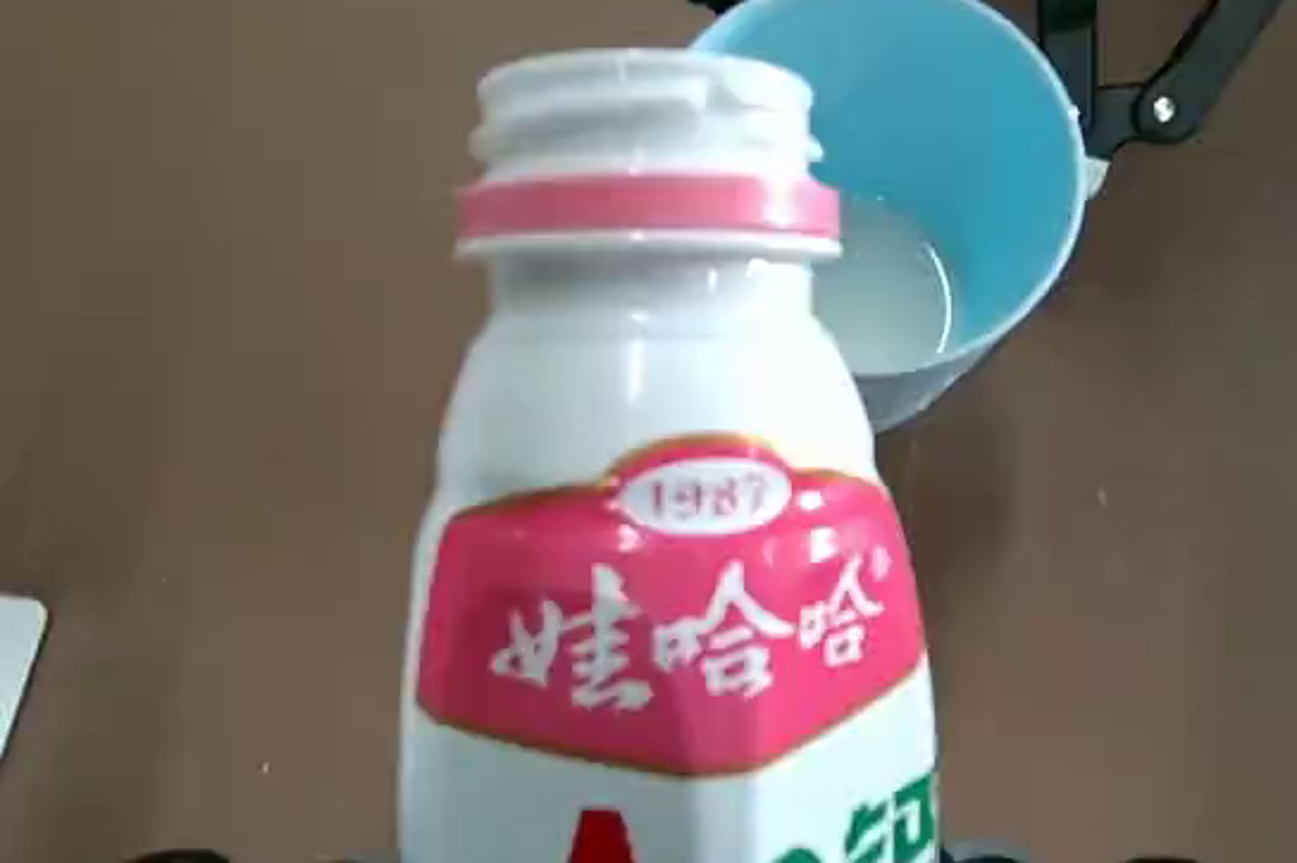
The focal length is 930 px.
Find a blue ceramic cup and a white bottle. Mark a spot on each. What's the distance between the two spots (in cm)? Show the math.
Blue ceramic cup: pixel (942, 146), depth ≈ 19.9 cm
White bottle: pixel (656, 609), depth ≈ 7.3 cm
Difference in the image plane ≈ 9.4 cm
Depth difference = 19.9 - 7.3 = 12.6 cm
Total distance = √(difference in the image plane² + depth difference²) = √(9.4² + 12.6²) = 15.7 cm
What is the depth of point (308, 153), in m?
0.256
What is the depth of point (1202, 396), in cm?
23.5
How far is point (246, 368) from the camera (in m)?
0.243
